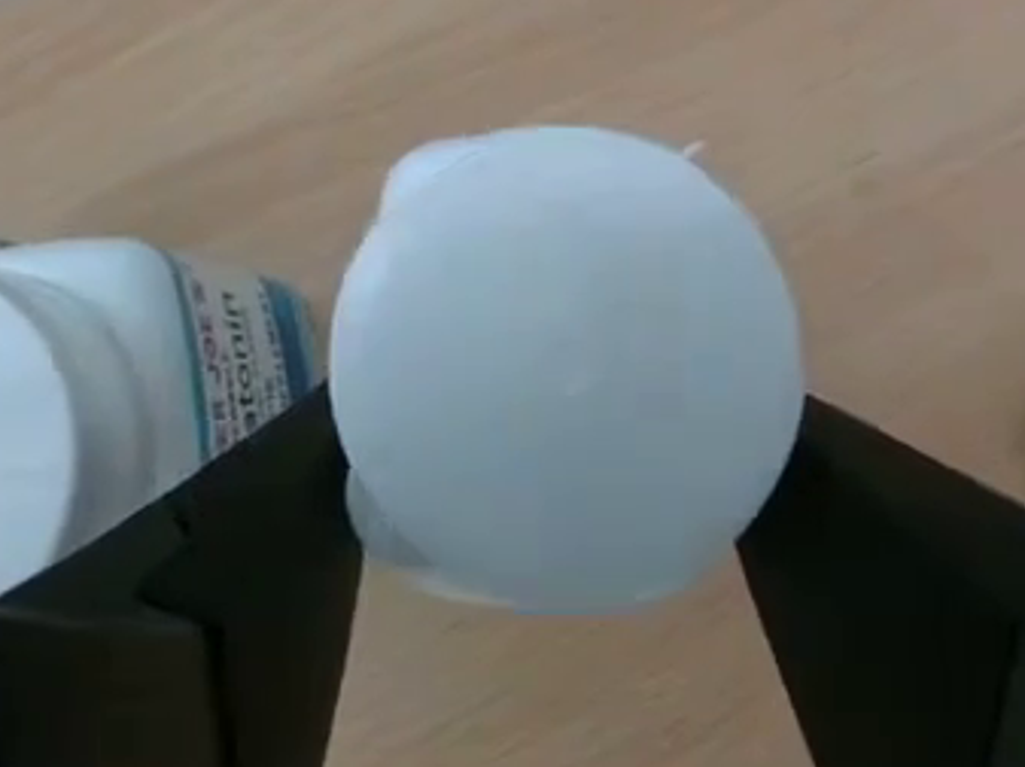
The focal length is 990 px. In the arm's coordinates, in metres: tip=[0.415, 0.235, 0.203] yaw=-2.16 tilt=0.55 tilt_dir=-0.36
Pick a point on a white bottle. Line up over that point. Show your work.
White bottle: pixel (564, 360)
Spot straight below the gripper: (541, 419)
Gap right in the image: about 0.004 m
Gap up in the image: about 0.004 m
Image right, in the arm's axes = (cos(yaw), sin(yaw)) = (cos(-2.16), sin(-2.16)) = (-0.556, -0.831)
Image up, in the arm's axes = (-sin(yaw), cos(yaw)) = (0.831, -0.556)
Move = gap right * image right + gap up * image up = 0.004 * (-0.556, -0.831) + 0.004 * (0.831, -0.556) = (0.001, -0.006) m
Target = tip + move = (0.415, 0.235) + (0.001, -0.006) = (0.416, 0.229) m
Distance to move = sqrt(0.001^2 + (-0.006)^2) = 0.006 m
Lined up to begin with (within 0.02 m)? 0.006 < 0.02, so yes
